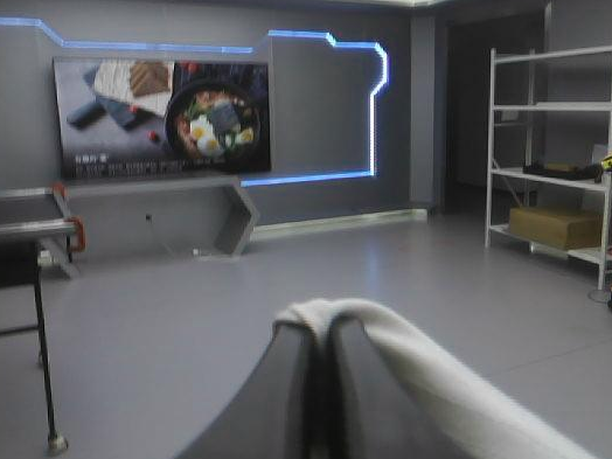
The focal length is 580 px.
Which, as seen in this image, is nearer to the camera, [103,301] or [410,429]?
[410,429]

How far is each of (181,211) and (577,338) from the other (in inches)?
107.39

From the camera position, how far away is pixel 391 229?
5128 millimetres

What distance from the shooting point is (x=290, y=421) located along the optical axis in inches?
3.14

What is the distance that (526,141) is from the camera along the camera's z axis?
4855 millimetres

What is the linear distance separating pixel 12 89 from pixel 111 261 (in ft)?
4.256

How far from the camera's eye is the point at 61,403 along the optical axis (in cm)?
235.7

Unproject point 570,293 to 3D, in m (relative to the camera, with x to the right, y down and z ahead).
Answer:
(1.584, 0.384, 3.468)

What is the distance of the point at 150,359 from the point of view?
8.906ft

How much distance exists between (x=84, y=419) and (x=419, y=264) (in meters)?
2.542

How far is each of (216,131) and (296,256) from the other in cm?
110.6

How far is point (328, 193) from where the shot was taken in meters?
4.976

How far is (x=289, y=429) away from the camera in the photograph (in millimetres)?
78

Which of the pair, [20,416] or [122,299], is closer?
[20,416]

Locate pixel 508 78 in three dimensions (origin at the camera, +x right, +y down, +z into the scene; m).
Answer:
(1.743, -1.299, 4.907)

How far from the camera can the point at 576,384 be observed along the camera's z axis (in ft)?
7.941

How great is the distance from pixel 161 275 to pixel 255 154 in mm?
1142

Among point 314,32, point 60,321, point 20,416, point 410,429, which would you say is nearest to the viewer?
point 410,429

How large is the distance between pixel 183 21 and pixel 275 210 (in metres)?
1.597

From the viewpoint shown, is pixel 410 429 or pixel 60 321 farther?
pixel 60 321

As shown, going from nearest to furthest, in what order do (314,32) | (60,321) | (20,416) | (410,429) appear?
1. (410,429)
2. (20,416)
3. (60,321)
4. (314,32)

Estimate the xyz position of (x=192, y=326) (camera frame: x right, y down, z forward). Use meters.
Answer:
(-0.597, 0.508, 3.077)

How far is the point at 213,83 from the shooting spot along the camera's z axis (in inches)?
163.64
